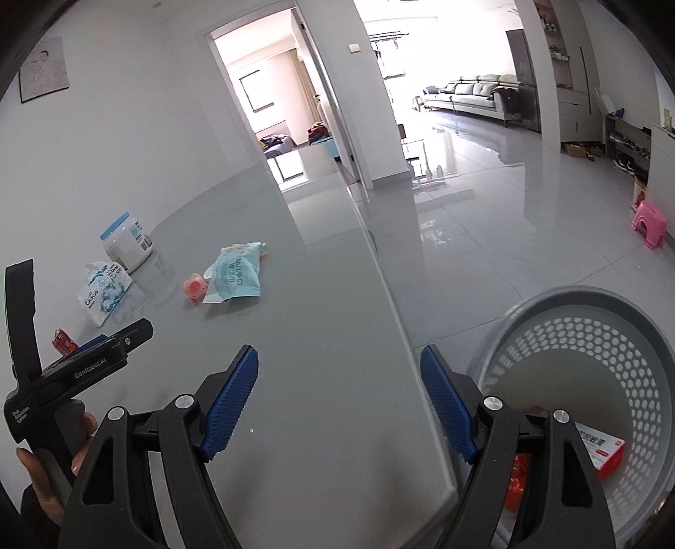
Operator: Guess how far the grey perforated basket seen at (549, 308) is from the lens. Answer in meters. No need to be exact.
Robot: 0.18
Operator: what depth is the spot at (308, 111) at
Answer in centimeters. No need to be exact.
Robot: 485
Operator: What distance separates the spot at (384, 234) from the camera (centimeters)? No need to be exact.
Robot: 166
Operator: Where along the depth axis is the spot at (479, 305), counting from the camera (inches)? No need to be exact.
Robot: 41
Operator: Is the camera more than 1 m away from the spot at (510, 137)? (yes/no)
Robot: Yes.
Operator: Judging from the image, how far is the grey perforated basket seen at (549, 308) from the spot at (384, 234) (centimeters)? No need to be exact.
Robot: 153
